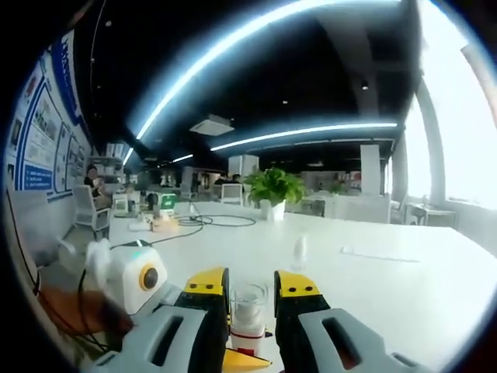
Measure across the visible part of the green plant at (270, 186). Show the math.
Physical span ≈ 30.6 cm
Endpoints: (250, 190), (302, 182)
Apparent span = sqrt((302 - 250)^2 + (190 - 182)^2) = 53 px
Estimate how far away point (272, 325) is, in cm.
18.1
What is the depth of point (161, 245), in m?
0.45
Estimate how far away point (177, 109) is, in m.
3.03
